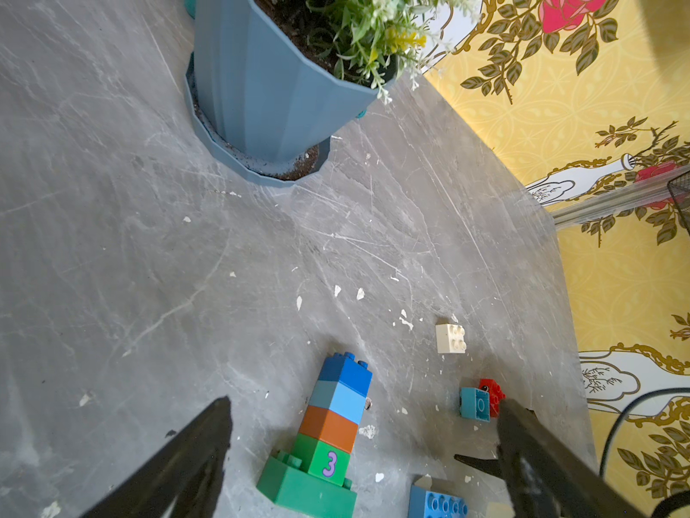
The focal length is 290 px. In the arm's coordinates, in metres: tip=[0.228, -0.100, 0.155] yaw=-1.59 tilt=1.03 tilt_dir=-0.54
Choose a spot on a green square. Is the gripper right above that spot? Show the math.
Green square: pixel (324, 460)
Going straight down, the gripper lands at: (224, 392)
Error right in the picture ≈ 0.065 m
Error up in the picture ≈ -0.042 m
Picture right, in the arm's axes = (cos(yaw), sin(yaw)) = (cos(-1.59), sin(-1.59)) = (-0.019, -1.000)
Picture up, in the arm's axes = (-sin(yaw), cos(yaw)) = (1.000, -0.019)
Move = error right × picture right + error up × picture up = 0.065 × (-0.019, -1.000) + (-0.042) × (1.000, -0.019) = (-0.043, -0.064) m
New position = tip + move = (0.228, -0.100) + (-0.043, -0.064) = (0.185, -0.164) m
Length of the move = √((-0.043)² + (-0.064)²) = 0.077 m
Lined up (within 0.02 m)? 0.077 ≥ 0.02, so no
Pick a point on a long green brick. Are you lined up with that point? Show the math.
Long green brick: pixel (307, 493)
Going straight down, the gripper lands at: (224, 392)
Error right in the picture ≈ 0.052 m
Error up in the picture ≈ -0.056 m
Picture right, in the arm's axes = (cos(yaw), sin(yaw)) = (cos(-1.59), sin(-1.59)) = (-0.019, -1.000)
Picture up, in the arm's axes = (-sin(yaw), cos(yaw)) = (1.000, -0.019)
Move = error right × picture right + error up × picture up = 0.052 × (-0.019, -1.000) + (-0.056) × (1.000, -0.019) = (-0.057, -0.051) m
New position = tip + move = (0.228, -0.100) + (-0.057, -0.051) = (0.171, -0.151) m
Length of the move = √((-0.057)² + (-0.051)²) = 0.076 m
Lined up (within 0.02 m)? 0.076 ≥ 0.02, so no
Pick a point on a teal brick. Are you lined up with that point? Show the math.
Teal brick: pixel (475, 404)
Going straight down, the gripper lands at: (224, 392)
Error right in the picture ≈ 0.280 m
Error up in the picture ≈ -0.022 m
Picture right, in the arm's axes = (cos(yaw), sin(yaw)) = (cos(-1.59), sin(-1.59)) = (-0.019, -1.000)
Picture up, in the arm's axes = (-sin(yaw), cos(yaw)) = (1.000, -0.019)
Move = error right × picture right + error up × picture up = 0.280 × (-0.019, -1.000) + (-0.022) × (1.000, -0.019) = (-0.027, -0.280) m
New position = tip + move = (0.228, -0.100) + (-0.027, -0.280) = (0.201, -0.380) m
Length of the move = √((-0.027)² + (-0.280)²) = 0.281 m
Lined up (within 0.02 m)? 0.281 ≥ 0.02, so no
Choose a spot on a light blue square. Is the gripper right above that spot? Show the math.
Light blue square: pixel (341, 398)
Going straight down, the gripper lands at: (224, 392)
Error right in the picture ≈ 0.079 m
Error up in the picture ≈ -0.005 m
Picture right, in the arm's axes = (cos(yaw), sin(yaw)) = (cos(-1.59), sin(-1.59)) = (-0.019, -1.000)
Picture up, in the arm's axes = (-sin(yaw), cos(yaw)) = (1.000, -0.019)
Move = error right × picture right + error up × picture up = 0.079 × (-0.019, -1.000) + (-0.005) × (1.000, -0.019) = (-0.007, -0.079) m
New position = tip + move = (0.228, -0.100) + (-0.007, -0.079) = (0.221, -0.179) m
Length of the move = √((-0.007)² + (-0.079)²) = 0.079 m
Lined up (within 0.02 m)? 0.079 ≥ 0.02, so no
